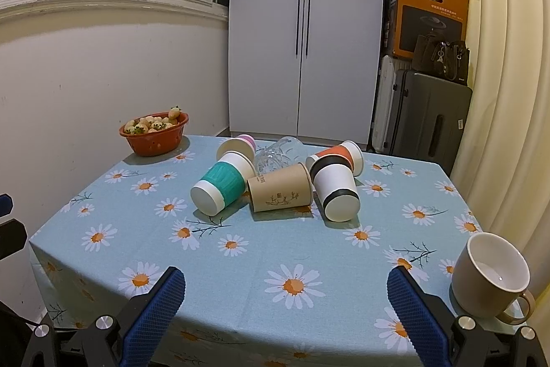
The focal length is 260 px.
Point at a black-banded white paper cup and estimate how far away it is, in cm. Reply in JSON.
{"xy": [332, 176], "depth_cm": 37.8}
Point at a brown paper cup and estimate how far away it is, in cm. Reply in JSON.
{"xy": [281, 189], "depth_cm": 36.6}
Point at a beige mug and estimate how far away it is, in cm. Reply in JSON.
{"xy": [482, 279], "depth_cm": 19.6}
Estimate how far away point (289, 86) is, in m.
1.598
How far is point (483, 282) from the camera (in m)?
0.194
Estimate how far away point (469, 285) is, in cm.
21.3
